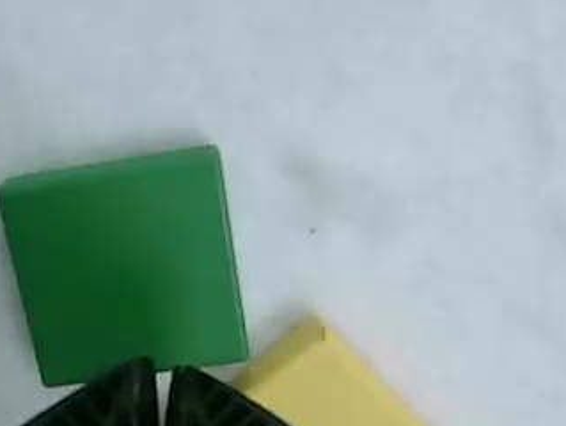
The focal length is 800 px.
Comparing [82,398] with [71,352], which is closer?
[82,398]

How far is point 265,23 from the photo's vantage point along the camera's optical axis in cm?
12.6

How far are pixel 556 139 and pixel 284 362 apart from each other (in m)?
0.058

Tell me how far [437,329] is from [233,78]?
5.6 centimetres

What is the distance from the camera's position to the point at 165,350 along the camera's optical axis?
0.134 meters

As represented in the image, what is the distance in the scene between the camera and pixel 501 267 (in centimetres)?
14.1

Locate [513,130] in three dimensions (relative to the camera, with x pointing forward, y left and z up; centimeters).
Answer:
(13.5, -3.7, 1.3)

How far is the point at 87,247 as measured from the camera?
128 mm

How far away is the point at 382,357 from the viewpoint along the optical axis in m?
0.144

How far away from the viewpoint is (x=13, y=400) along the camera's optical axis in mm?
139

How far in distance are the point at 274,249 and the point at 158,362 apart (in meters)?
0.028

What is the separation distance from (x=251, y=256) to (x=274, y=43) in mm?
35

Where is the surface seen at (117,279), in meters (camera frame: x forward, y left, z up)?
(0.130, 0.027, -0.011)

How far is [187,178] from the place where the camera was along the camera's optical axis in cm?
12.6

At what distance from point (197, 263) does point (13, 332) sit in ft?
0.118

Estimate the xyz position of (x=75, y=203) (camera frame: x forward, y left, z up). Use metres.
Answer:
(0.126, 0.033, 0.002)

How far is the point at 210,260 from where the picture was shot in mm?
130

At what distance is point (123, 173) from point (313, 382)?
0.050 meters

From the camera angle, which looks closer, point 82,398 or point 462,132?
point 82,398

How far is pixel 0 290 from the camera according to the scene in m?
0.133
